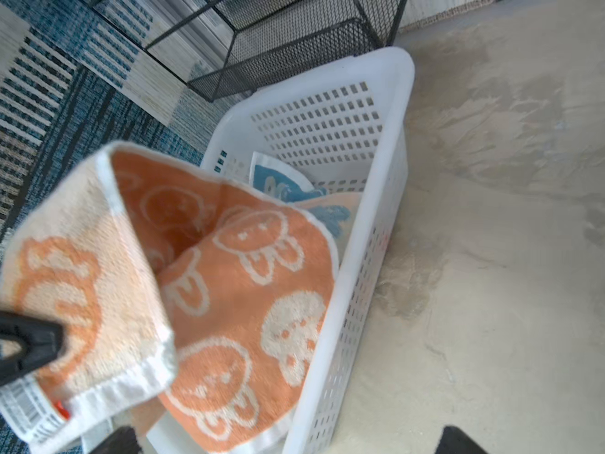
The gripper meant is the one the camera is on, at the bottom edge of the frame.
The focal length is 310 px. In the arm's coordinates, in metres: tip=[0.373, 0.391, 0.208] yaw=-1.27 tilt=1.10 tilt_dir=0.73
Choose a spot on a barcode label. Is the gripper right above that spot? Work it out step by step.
Barcode label: pixel (34, 419)
Going straight down, the gripper lands at: (451, 444)
Error right in the picture ≈ -0.111 m
Error up in the picture ≈ 0.010 m
Picture right, in the arm's axes = (cos(yaw), sin(yaw)) = (cos(-1.27), sin(-1.27)) = (0.296, -0.955)
Picture up, in the arm's axes = (-sin(yaw), cos(yaw)) = (0.955, 0.296)
Move = error right × picture right + error up × picture up = -0.111 × (0.296, -0.955) + 0.010 × (0.955, 0.296) = (-0.023, 0.109) m
Goal = tip + move = (0.373, 0.391) + (-0.023, 0.109) = (0.350, 0.500) m
Length of the move = √((-0.023)² + 0.109²) = 0.111 m
Lined up (within 0.02 m)? 0.111 ≥ 0.02, so no
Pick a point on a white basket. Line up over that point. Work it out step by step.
White basket: pixel (324, 121)
Going straight down, the gripper lands at: (451, 444)
Error right in the picture ≈ -0.041 m
Error up in the picture ≈ 0.282 m
Picture right, in the arm's axes = (cos(yaw), sin(yaw)) = (cos(-1.27), sin(-1.27)) = (0.296, -0.955)
Picture up, in the arm's axes = (-sin(yaw), cos(yaw)) = (0.955, 0.296)
Move = error right × picture right + error up × picture up = -0.041 × (0.296, -0.955) + 0.282 × (0.955, 0.296) = (0.257, 0.123) m
Goal = tip + move = (0.373, 0.391) + (0.257, 0.123) = (0.630, 0.514) m
Length of the move = √(0.257² + 0.123²) = 0.285 m
Already lined up (within 0.02 m)? 0.285 ≥ 0.02, so no
